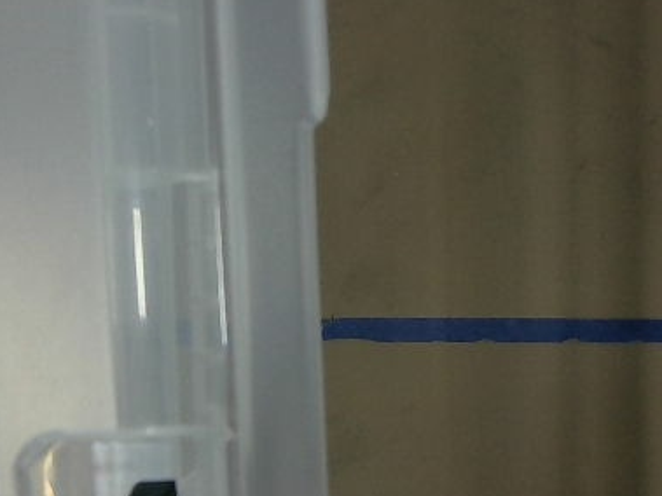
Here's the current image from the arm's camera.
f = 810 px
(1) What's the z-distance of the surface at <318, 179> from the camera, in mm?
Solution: 320
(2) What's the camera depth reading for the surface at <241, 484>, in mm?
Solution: 198
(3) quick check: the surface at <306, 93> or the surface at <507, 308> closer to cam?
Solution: surface at <306, 93>
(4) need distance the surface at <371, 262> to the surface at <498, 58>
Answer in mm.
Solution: 95
